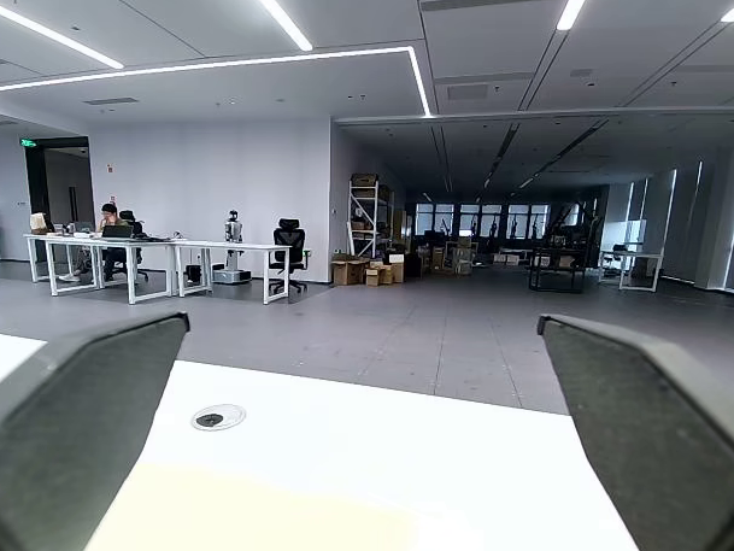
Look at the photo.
[request] If you measured from the camera, would point <197, 465> or point <504, 519> be closer? Tell me briefly.
[reply] Point <504, 519> is closer to the camera.
[request] How far does the camera sit from point <635, 438>? Measure in millimeters. Tell me briefly.
[reply] Looks like 61 millimeters.
[request] Point <242, 403> and point <407, 494>: which is further from the camera? Tell me briefly.
[reply] I'd go with point <242, 403>.
